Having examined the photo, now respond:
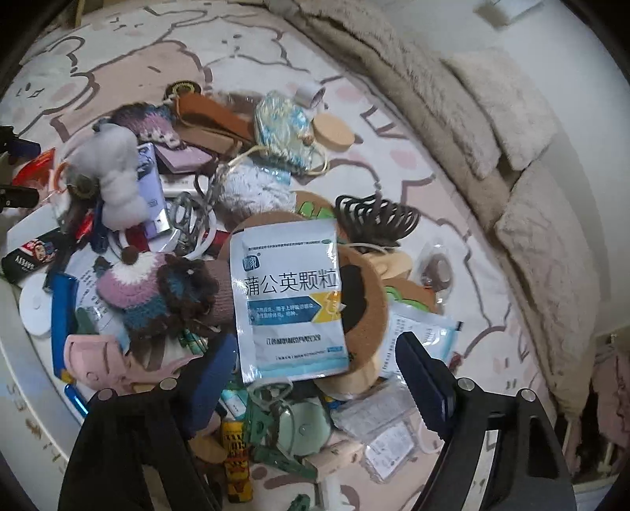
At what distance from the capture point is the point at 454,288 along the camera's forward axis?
332 millimetres

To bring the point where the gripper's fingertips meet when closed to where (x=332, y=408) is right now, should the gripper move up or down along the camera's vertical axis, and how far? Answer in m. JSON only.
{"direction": "down", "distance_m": 0.078}

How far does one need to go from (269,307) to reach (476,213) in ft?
1.839

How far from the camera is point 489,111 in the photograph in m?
0.425

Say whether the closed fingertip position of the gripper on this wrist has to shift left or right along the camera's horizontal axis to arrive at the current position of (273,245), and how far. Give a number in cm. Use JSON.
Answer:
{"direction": "left", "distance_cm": 2.7}

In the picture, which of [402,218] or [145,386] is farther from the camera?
[402,218]

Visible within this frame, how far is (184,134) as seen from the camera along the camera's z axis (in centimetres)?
17.0

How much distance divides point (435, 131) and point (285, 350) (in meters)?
0.553

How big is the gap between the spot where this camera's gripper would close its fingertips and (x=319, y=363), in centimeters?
2.1

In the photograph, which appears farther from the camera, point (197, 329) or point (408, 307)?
point (408, 307)

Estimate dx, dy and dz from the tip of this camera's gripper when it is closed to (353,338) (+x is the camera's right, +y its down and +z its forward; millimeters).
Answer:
(22, 7, 22)

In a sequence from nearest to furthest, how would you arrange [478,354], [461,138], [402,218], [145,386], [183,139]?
[145,386] → [183,139] → [402,218] → [478,354] → [461,138]

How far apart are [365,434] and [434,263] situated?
22.2cm

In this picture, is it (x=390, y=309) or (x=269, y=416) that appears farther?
(x=390, y=309)

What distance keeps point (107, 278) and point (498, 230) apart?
0.671m

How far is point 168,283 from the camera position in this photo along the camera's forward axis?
0.397ft

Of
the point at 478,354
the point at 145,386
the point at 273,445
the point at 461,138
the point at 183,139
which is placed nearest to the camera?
the point at 145,386

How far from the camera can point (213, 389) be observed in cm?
7.4

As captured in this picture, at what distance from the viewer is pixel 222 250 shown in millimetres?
162

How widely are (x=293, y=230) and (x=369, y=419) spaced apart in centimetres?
16.6

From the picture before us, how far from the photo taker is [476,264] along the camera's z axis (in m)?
0.380

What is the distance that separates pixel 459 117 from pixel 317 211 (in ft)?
1.585

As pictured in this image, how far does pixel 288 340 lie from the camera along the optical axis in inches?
5.36

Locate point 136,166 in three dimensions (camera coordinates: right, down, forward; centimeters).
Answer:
(-12.0, -7.0, 11.8)

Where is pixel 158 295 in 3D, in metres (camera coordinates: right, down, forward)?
(-0.092, 0.014, 0.119)

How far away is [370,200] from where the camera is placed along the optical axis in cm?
23.3

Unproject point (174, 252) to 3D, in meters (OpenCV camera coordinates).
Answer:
(-0.105, -0.014, 0.157)
